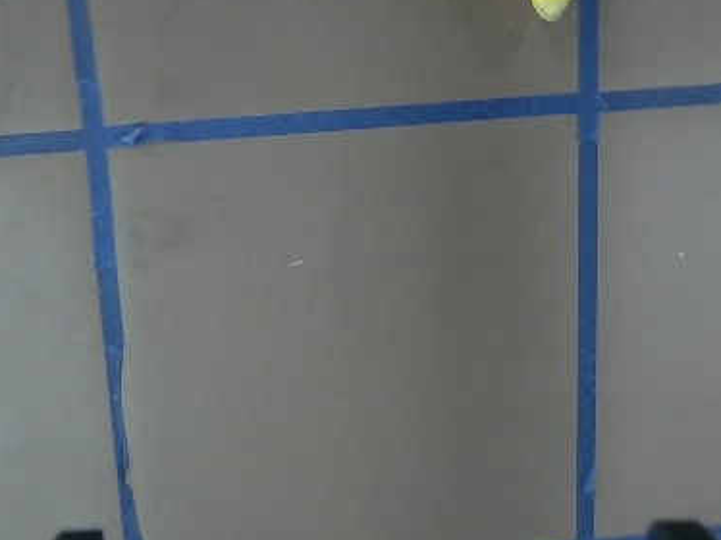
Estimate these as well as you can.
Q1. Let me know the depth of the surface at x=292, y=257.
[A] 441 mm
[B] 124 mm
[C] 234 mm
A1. A

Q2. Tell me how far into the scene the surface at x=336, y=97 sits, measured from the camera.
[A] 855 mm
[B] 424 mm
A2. B

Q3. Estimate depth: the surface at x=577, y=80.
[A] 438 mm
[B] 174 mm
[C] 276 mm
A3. A

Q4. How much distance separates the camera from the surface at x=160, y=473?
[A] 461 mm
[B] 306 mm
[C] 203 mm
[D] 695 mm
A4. A

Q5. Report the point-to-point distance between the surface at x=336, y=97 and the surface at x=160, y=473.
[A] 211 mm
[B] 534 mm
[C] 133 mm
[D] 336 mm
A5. A

